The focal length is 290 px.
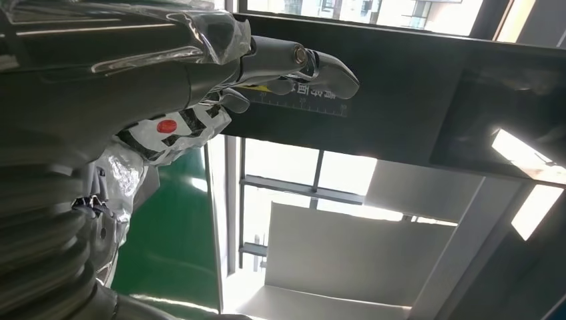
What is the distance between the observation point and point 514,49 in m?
0.287
